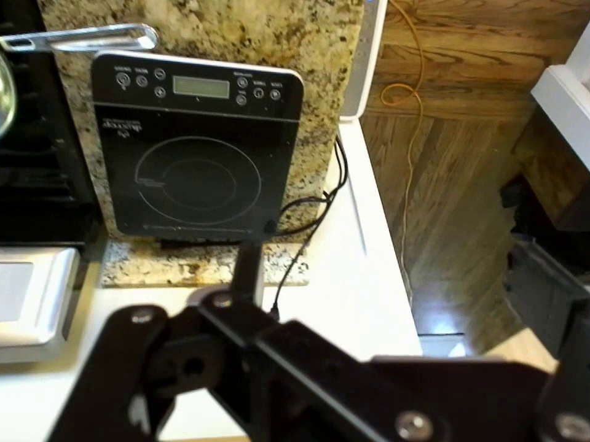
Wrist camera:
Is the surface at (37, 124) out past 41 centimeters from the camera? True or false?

True.

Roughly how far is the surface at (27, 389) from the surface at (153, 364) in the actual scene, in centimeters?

82.1

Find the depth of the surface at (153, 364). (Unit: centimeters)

9.8

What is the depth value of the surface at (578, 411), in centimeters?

7.1

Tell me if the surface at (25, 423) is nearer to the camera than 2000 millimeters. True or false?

True.

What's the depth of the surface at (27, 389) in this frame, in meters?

0.760

